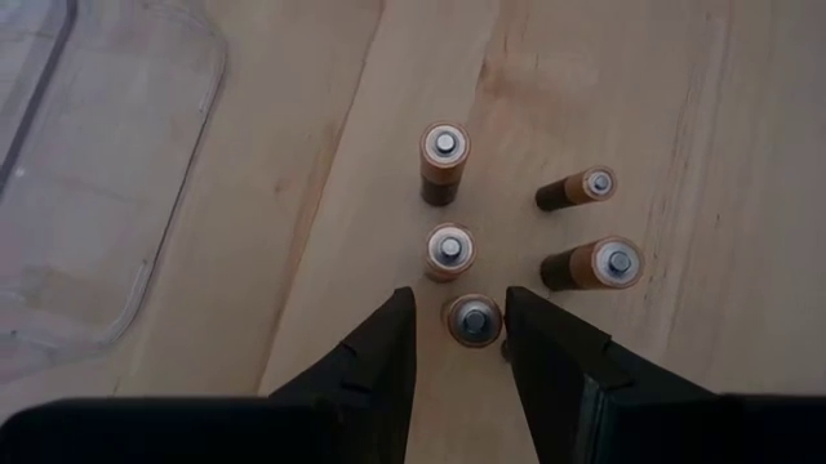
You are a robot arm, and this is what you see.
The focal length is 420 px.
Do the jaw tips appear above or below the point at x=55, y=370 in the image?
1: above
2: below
1
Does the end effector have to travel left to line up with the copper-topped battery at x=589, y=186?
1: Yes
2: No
2
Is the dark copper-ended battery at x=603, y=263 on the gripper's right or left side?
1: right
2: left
1
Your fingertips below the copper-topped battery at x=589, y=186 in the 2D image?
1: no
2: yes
2
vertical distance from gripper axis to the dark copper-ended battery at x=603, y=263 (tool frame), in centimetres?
Up: 1.2 cm.
